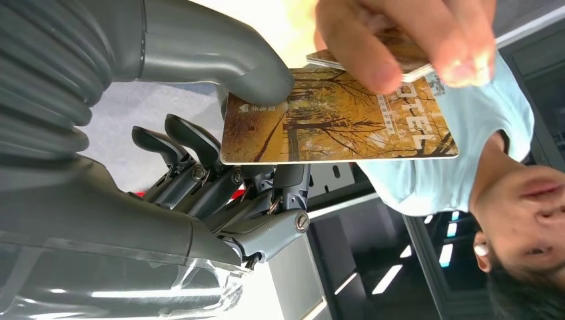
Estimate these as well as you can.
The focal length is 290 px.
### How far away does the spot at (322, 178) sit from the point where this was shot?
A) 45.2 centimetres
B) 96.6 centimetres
B

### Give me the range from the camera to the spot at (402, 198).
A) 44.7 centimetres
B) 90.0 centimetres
A

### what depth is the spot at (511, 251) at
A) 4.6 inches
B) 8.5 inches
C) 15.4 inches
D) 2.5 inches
C

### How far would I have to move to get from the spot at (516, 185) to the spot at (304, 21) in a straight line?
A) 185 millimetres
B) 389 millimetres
B

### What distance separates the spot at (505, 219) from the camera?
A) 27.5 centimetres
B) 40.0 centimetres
B

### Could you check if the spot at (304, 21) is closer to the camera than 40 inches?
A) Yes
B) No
A

